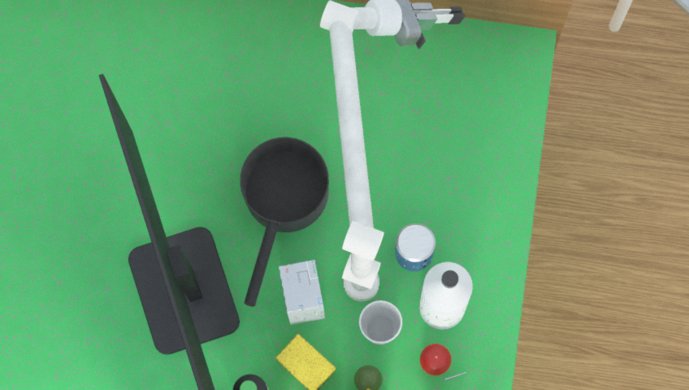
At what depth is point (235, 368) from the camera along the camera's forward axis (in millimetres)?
3258

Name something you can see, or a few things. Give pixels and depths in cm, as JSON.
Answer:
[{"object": "ball", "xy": [368, 378], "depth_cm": 319.6}, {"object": "box", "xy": [301, 292], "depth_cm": 313.4}]

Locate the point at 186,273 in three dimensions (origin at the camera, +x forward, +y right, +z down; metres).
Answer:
(3.016, -0.280, 0.139)

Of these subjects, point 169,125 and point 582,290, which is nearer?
point 169,125

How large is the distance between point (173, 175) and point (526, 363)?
107.7cm

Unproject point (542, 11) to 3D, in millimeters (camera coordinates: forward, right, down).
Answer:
(3309, 385, -356)

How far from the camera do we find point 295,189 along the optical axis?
3331 mm

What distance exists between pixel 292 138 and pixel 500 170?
41.9 cm

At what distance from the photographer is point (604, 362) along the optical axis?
397.1cm

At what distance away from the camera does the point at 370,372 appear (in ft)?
10.502

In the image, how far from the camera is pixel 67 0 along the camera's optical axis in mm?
3427

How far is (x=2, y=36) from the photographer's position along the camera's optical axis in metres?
3.412

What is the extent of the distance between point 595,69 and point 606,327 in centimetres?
63.0

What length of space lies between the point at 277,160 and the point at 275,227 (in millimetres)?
179

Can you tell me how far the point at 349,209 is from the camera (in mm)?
2937

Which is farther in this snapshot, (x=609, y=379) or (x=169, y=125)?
(x=609, y=379)

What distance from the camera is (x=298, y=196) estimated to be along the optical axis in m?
3.328
